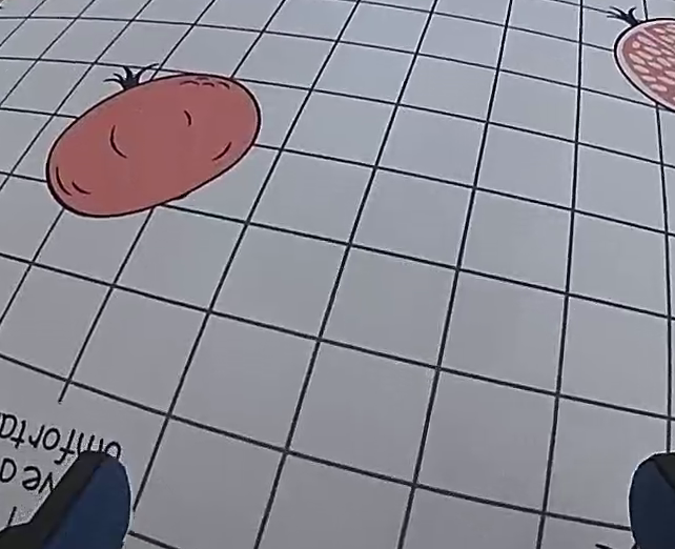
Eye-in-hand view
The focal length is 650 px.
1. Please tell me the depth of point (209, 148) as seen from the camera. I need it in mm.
Maybe 196 millimetres.
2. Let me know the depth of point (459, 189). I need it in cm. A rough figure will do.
The camera is 18 centimetres from point (459, 189).
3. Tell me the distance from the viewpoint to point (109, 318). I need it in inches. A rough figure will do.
Roughly 6 inches from the viewpoint.
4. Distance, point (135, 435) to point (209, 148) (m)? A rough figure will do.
Straight line: 0.09 metres.
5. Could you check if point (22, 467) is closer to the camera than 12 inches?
Yes.
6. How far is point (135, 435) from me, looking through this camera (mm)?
Point (135, 435) sits about 144 millimetres away.
